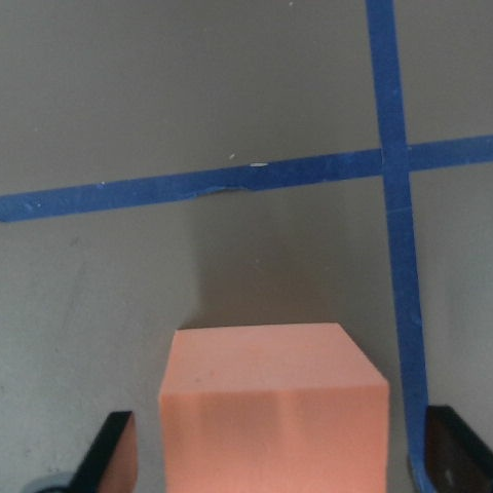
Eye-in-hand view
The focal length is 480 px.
fingertip-to-orange block lateral offset = left by 0.4 cm
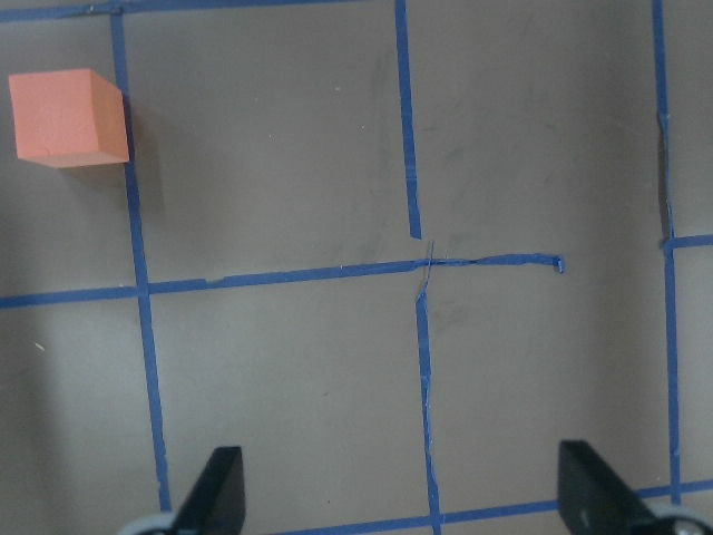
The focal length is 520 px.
fingertip-to-orange block lateral offset = left by 22.9 cm
